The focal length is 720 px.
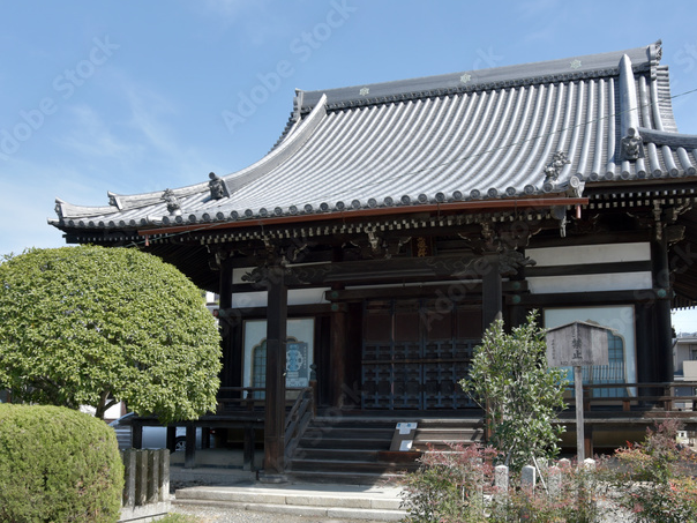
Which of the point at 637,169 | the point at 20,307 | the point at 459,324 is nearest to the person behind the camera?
the point at 20,307

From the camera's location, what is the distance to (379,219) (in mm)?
11443

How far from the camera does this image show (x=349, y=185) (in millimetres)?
14338

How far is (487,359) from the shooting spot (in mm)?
8327

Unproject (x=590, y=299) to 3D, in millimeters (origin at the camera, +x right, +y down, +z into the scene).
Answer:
(4457, 706, 13165)

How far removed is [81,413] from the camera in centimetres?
814

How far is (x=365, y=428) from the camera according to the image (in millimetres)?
13223

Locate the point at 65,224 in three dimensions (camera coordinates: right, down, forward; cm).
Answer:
(-551, -71, 1408)

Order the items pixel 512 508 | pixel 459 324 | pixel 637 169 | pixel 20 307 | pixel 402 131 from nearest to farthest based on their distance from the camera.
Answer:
pixel 512 508 < pixel 20 307 < pixel 637 169 < pixel 459 324 < pixel 402 131

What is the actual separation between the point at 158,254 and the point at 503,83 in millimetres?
10528

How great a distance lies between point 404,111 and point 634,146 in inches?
340

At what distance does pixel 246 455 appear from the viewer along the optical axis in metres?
14.2

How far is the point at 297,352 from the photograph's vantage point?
15454 mm

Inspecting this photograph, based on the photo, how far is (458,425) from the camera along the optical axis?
41.3 ft

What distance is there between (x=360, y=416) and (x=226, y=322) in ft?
12.4

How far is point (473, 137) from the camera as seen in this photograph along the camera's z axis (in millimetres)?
16954

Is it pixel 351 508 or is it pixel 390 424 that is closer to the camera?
pixel 351 508

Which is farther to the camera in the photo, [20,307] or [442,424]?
[442,424]

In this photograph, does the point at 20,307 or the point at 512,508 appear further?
the point at 20,307

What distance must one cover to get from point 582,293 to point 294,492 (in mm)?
6358

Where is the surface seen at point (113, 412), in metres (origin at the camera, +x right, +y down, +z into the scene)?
(-13.91, 8.97, 42.27)

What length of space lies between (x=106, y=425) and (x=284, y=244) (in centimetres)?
513

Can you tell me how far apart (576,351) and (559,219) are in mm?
3061
